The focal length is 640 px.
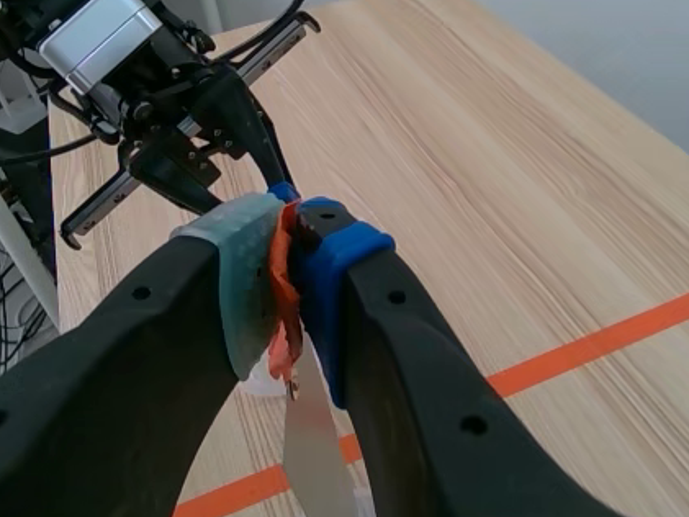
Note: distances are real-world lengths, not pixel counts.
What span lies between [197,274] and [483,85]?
2.289ft

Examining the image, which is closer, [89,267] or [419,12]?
[89,267]

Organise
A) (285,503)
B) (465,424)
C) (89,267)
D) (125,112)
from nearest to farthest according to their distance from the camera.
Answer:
(465,424) → (125,112) → (285,503) → (89,267)

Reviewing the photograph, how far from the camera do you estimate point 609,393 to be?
453 mm

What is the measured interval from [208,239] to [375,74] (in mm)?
715

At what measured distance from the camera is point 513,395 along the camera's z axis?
461mm

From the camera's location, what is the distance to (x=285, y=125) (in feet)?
2.38

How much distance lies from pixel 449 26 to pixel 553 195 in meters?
0.36

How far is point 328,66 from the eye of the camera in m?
0.81

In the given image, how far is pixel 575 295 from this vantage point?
51.4cm

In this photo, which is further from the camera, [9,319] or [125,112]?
[9,319]

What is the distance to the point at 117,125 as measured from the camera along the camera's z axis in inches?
12.54

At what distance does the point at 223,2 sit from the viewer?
1406 millimetres

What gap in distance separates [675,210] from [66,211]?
59.4 centimetres

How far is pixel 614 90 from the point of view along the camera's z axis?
1134 millimetres

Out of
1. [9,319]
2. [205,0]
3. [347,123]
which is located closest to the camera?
[347,123]

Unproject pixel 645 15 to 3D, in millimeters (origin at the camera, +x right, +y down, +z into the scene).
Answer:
(493, -397, 1008)

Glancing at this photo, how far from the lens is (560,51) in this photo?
3.700ft

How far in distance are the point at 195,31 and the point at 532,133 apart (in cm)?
43.6

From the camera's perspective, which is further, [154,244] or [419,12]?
[419,12]

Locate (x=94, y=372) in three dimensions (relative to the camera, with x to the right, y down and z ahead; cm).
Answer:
(-2.8, 1.3, 7.4)

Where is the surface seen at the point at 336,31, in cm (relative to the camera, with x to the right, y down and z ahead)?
(-1.1, -31.4, 86.6)

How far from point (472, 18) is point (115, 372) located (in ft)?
2.84
